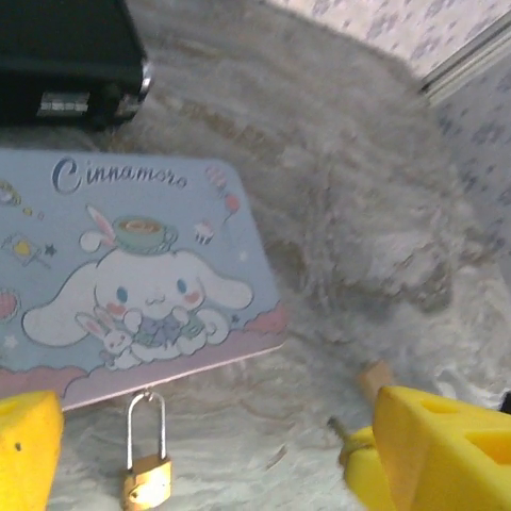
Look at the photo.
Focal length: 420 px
**The brass padlock at (145, 479): lateral and vertical shift needed to align the TCP? No need to be exact. Reply in plain English.**
Adjust 0.04 meters left and 0.14 meters down.

**Report the distance the brass padlock at (145, 479) lies ahead of the fingertips along the gripper's heading. No need to be exact. Reply in plain English.**
Roughly 0.09 meters ahead of the tips.

